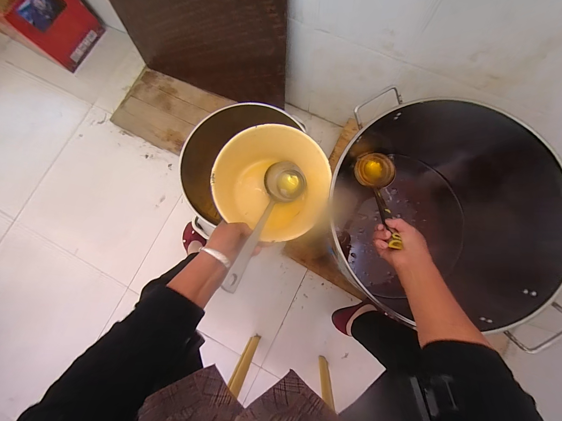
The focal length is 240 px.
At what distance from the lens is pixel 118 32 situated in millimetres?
1129

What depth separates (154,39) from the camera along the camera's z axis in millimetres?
925

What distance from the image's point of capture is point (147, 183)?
1030mm

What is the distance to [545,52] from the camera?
0.457 m

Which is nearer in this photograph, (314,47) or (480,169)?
(480,169)

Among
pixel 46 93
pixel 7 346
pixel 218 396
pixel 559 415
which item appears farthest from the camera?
pixel 46 93

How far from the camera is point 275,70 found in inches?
30.69

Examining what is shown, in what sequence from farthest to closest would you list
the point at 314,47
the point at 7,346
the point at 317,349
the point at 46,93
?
1. the point at 46,93
2. the point at 7,346
3. the point at 317,349
4. the point at 314,47

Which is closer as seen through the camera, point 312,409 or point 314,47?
point 312,409

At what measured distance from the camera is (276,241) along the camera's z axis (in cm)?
41.8

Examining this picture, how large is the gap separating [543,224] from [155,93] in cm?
132.2

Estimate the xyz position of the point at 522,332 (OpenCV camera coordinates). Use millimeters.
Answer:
(623, 315, 608)

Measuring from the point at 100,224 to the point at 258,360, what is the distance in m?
0.871

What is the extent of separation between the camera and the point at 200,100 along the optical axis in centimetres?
104.0

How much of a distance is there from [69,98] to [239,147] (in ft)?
3.916

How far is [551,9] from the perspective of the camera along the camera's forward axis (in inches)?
16.08

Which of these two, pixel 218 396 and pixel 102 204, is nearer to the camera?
pixel 218 396

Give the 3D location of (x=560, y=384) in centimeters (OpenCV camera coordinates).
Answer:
(60.0, 37.4, 50.7)

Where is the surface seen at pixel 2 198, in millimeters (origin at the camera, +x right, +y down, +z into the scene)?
(-1147, -50, 973)

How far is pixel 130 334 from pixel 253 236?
210 millimetres

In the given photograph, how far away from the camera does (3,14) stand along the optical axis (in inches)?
33.70

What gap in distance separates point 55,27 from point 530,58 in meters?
1.617

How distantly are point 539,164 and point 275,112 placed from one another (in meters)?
0.560
